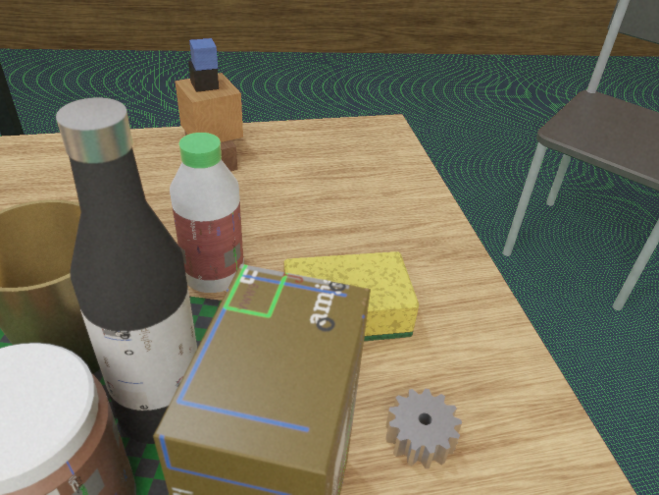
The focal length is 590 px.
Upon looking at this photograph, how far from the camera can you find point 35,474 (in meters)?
0.27

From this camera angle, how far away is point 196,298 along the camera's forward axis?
503 mm

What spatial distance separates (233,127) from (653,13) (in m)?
1.58

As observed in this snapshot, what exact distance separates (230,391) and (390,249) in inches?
13.49

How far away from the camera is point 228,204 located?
0.46 m

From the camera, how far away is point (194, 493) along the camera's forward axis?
9.78 inches

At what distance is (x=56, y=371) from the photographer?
0.30 metres

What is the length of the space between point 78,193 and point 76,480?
13.9 cm

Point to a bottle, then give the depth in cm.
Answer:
[207,214], 45.3 cm

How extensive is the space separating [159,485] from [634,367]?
1596 mm

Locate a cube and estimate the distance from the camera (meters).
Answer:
(203, 79), 0.602 meters

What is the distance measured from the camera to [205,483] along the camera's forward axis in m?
0.24

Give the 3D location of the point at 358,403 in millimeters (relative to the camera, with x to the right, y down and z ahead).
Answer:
(21, 115, 432)

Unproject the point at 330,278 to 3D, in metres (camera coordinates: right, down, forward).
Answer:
(0.001, 0.025, 0.473)

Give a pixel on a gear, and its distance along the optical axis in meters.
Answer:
(423,427), 0.395 meters

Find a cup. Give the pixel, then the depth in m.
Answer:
(27, 260), 0.433 m

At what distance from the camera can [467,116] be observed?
8.840 feet

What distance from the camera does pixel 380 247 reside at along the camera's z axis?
564mm

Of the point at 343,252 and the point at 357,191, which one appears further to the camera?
the point at 357,191

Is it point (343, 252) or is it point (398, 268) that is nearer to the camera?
point (398, 268)
